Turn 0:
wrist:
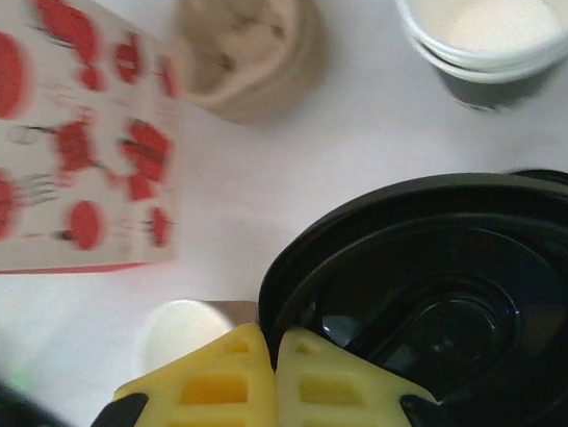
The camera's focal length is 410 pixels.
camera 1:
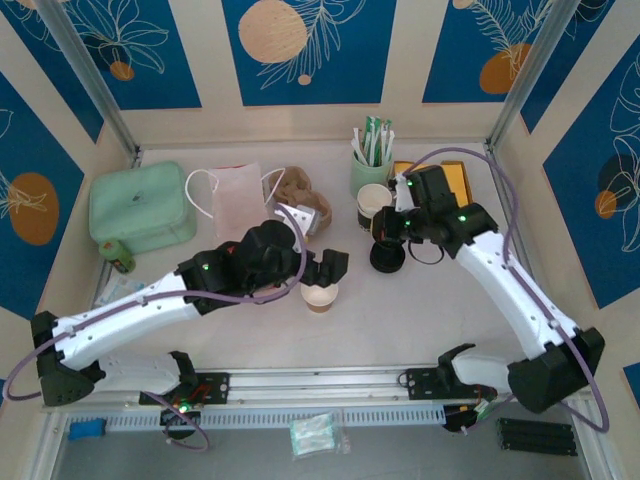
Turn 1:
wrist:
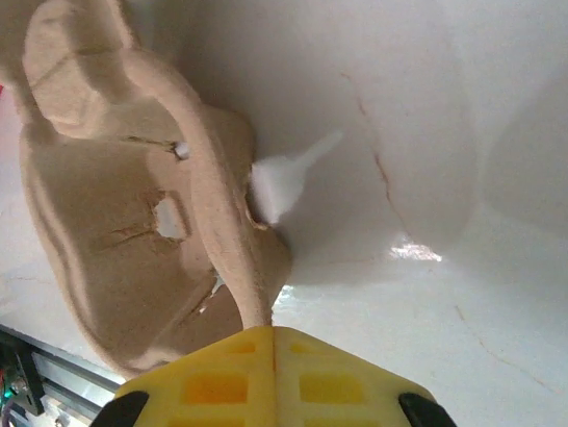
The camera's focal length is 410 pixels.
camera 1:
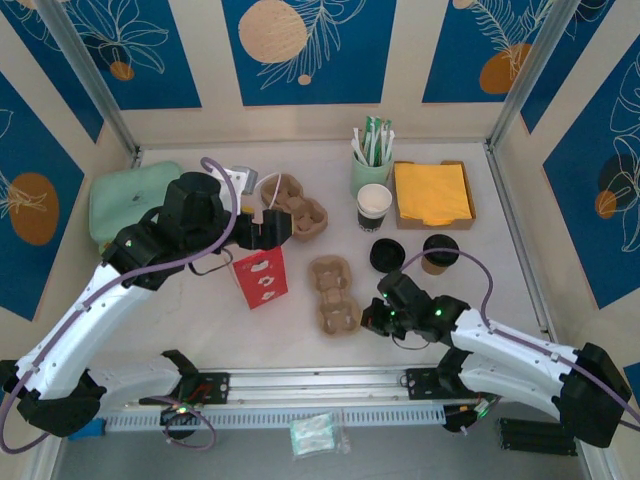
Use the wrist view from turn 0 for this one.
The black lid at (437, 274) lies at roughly 9.9 cm from the camera.
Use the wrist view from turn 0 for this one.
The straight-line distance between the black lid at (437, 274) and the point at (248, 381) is 5.3 cm.
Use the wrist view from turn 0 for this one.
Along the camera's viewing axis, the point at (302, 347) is 8.3 cm out.
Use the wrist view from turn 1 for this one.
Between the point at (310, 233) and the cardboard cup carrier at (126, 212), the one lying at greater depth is the cardboard cup carrier at (126, 212).
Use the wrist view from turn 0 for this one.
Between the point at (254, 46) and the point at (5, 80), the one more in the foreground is the point at (5, 80).
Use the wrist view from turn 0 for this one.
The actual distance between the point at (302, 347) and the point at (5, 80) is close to 26.3 cm.
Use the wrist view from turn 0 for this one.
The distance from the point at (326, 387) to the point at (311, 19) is 25.2 cm.
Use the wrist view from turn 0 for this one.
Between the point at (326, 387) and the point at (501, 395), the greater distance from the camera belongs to the point at (501, 395).
